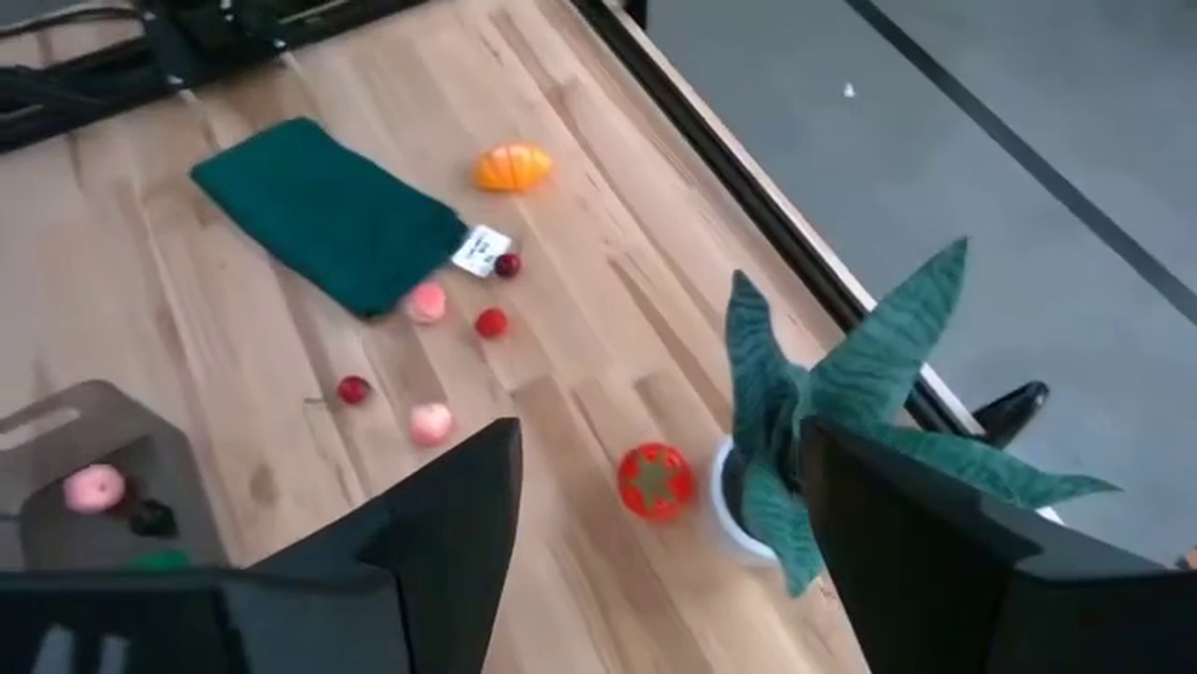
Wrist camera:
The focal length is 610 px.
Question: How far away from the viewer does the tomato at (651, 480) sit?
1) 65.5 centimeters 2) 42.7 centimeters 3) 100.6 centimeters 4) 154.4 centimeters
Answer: 2) 42.7 centimeters

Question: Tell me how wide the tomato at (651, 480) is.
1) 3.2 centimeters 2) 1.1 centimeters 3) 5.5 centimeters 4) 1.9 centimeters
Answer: 3) 5.5 centimeters

